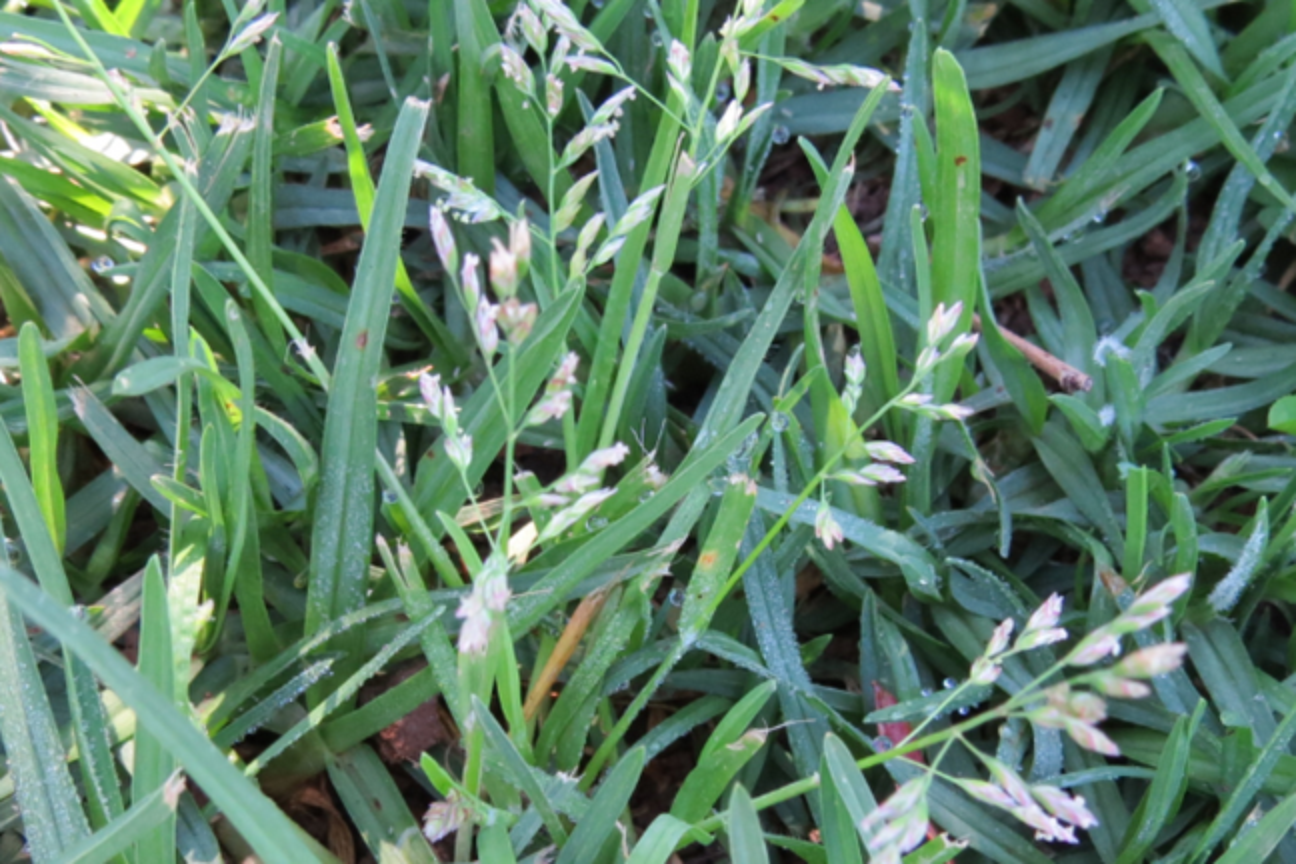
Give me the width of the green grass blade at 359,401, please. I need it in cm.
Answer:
0.4 cm
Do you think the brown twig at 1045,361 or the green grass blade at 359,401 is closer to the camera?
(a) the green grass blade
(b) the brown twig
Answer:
(a)
